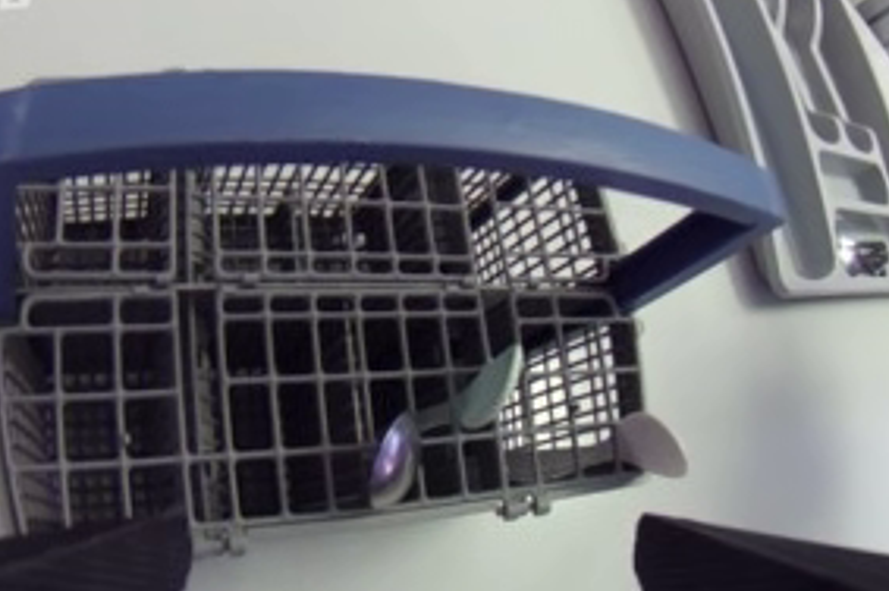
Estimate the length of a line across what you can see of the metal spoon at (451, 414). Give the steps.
True span ≈ 5.8 cm
Edges: (367, 484), (522, 356)
Span in pixels = √((522 - 367)² + (484 - 356)²) = 201 px
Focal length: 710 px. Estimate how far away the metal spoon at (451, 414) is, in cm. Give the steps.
Distance from the camera = focal length × true span / span in pixels = 710 × 5.8 / 201 = 20.5 cm
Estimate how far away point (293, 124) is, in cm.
11.8
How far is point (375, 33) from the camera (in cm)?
40.6
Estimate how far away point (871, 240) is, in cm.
56.9
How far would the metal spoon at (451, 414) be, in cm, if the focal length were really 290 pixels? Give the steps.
Distance from the camera = focal length × true span / span in pixels = 290 × 5.8 / 201 = 8.4 cm
